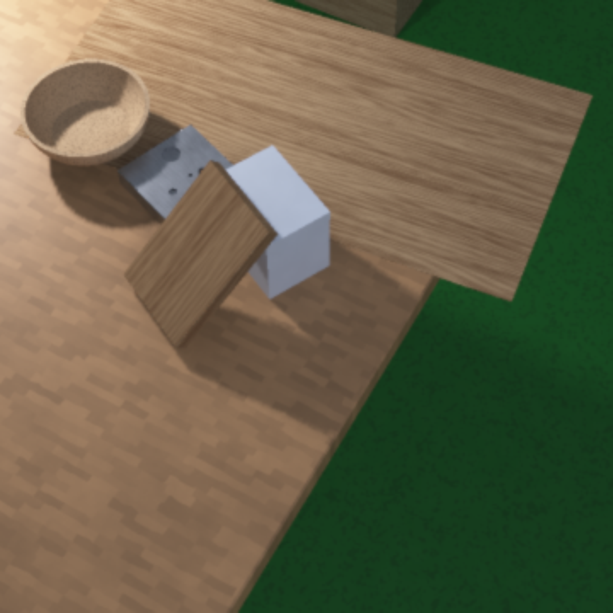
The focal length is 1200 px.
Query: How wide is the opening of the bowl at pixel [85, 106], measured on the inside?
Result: 12 centimetres
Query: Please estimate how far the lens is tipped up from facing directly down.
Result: 32 degrees
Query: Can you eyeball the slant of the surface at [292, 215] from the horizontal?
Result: 0 degrees
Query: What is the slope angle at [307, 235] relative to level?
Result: 89 degrees
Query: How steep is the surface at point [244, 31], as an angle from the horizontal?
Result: 0 degrees
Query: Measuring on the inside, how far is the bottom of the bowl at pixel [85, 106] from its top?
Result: 4 centimetres
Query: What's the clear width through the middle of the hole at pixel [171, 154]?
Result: 2 centimetres
